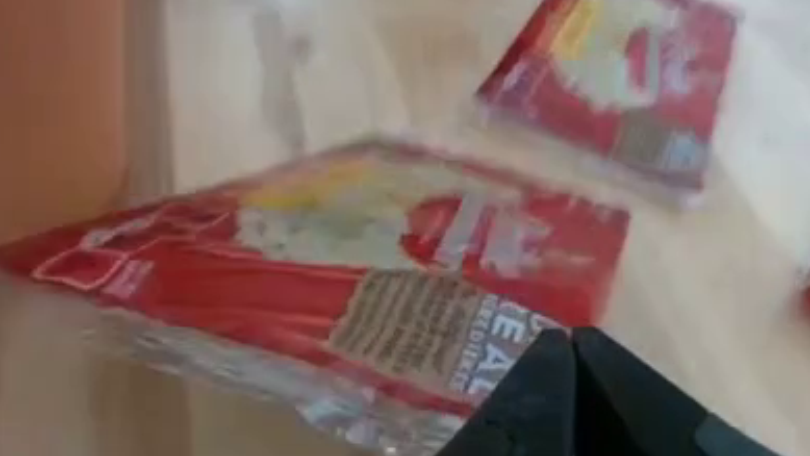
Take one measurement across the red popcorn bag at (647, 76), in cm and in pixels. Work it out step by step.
Actual size ≈ 10.1 cm
Endpoints: (526, 25), (718, 106)
Apparent size = √((718 − 526)² + (106 − 25)²) = 208 px
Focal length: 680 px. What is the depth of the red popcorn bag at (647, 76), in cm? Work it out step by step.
Distance = focal length × actual size ÷ apparent size = 680 × 10.1 ÷ 208 = 33.0 cm
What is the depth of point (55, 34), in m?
0.140
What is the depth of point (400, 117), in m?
0.282
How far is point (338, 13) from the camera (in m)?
0.317
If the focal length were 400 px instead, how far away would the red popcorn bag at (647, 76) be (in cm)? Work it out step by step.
Distance = focal length × actual size ÷ apparent size = 400 × 10.1 ÷ 208 = 19.4 cm
